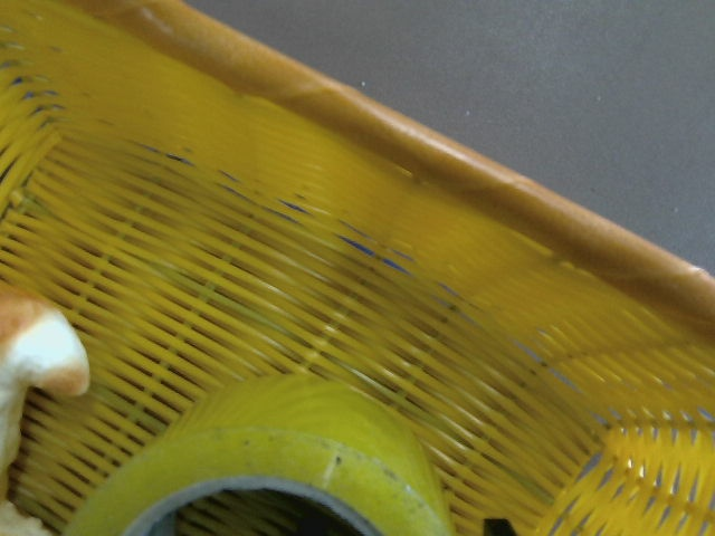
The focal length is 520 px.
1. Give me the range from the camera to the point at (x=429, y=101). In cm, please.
Roughly 18.2 cm
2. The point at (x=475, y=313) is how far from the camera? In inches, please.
Roughly 6.6 in
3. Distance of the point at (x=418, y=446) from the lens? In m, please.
Roughly 0.165 m
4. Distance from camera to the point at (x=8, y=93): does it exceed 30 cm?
No
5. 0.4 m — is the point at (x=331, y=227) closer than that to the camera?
Yes
